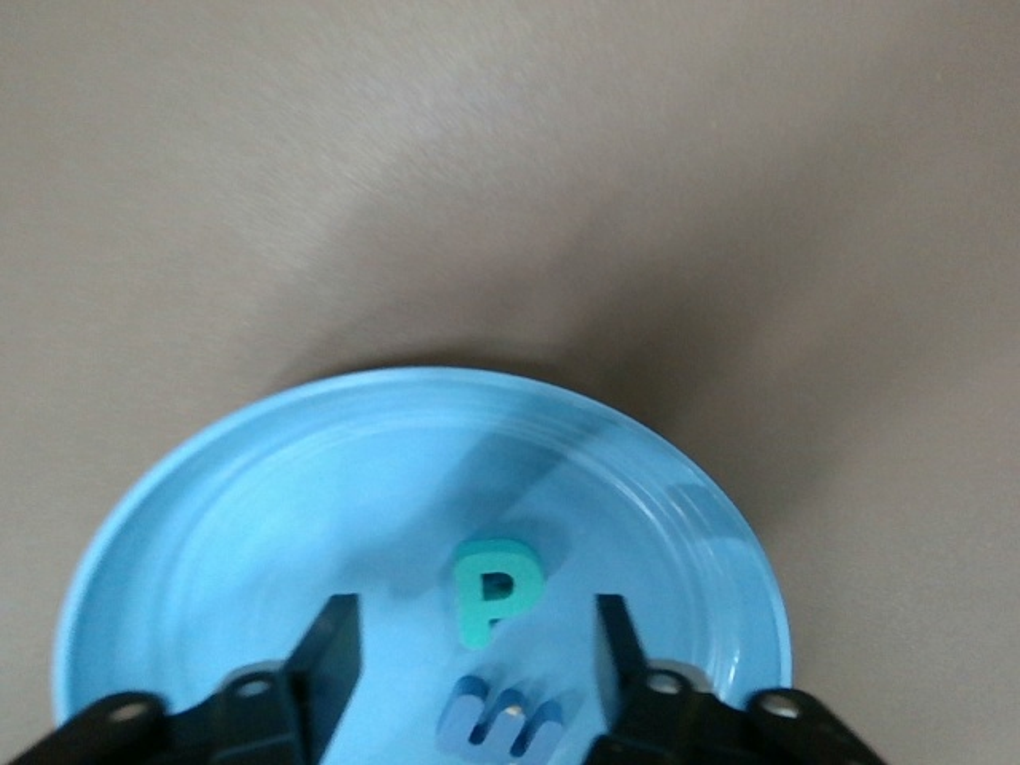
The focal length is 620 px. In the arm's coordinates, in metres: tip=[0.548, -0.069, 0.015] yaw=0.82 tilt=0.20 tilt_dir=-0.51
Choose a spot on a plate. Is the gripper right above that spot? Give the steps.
Plate: pixel (241, 510)
Spot straight below the gripper: (476, 602)
Gap right in the image ~ -0.062 m
Gap up in the image ~ 0.030 m
Image right, in the arm's axes = (cos(yaw), sin(yaw)) = (cos(0.82), sin(0.82)) = (0.682, 0.731)
Image up, in the arm's axes = (-sin(yaw), cos(yaw)) = (-0.731, 0.682)
Move = gap right * image right + gap up * image up = -0.062 * (0.682, 0.731) + 0.030 * (-0.731, 0.682) = (-0.064, -0.025) m
New position = tip + move = (0.548, -0.069) + (-0.064, -0.025) = (0.484, -0.094) m
Distance to move = sqrt((-0.064)**2 + (-0.025)**2) = 0.069 m
Lined up (within 0.02 m)? 0.069 >= 0.02, so no
